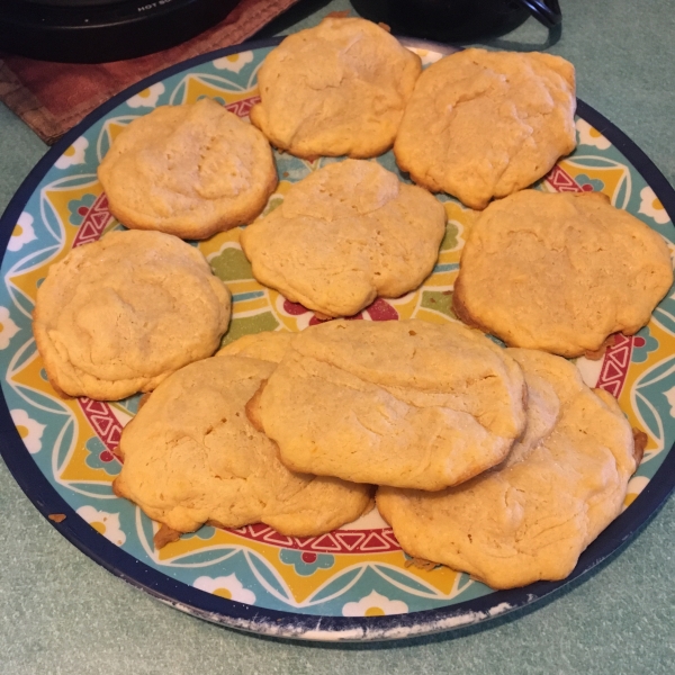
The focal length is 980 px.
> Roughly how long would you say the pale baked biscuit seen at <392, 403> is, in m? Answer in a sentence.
The estimate for the length of the pale baked biscuit seen at <392, 403> is 0.093 m.
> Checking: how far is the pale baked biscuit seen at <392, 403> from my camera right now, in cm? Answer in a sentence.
The estimated depth of the pale baked biscuit seen at <392, 403> from the camera is 33.6 cm.
